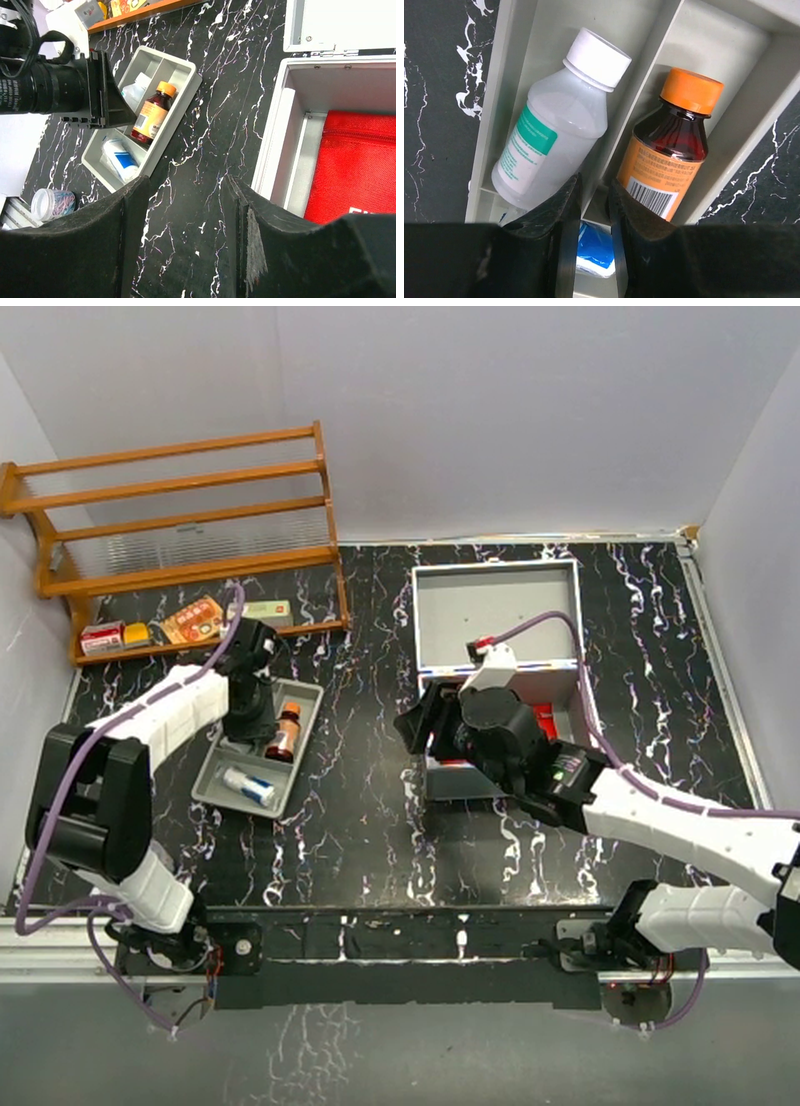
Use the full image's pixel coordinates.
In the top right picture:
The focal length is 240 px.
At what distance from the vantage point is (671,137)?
4.87 inches

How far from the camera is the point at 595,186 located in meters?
0.147

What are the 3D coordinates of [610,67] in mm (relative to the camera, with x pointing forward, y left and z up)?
(112, -6, 38)

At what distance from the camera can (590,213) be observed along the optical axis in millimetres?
162

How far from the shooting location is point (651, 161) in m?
0.128

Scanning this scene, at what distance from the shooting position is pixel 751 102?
135 mm

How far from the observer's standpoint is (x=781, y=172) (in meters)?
0.179

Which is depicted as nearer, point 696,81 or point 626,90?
point 696,81

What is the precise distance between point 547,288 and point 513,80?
111mm

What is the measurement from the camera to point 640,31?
0.447ft

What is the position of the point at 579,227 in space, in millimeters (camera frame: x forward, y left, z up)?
(130, 10, -41)

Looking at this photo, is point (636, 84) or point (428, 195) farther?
point (428, 195)

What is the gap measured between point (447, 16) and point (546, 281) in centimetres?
14.8

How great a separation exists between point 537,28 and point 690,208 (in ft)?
0.470

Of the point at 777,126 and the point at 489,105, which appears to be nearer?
the point at 489,105

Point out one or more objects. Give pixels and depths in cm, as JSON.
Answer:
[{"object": "orange cap", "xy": [692, 91], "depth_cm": 11.7}, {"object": "white bottle", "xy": [559, 130], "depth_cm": 11.8}, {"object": "blue packet", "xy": [592, 245], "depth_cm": 18.4}]

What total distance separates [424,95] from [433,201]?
0.305 ft

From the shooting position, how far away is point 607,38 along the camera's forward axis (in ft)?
0.448
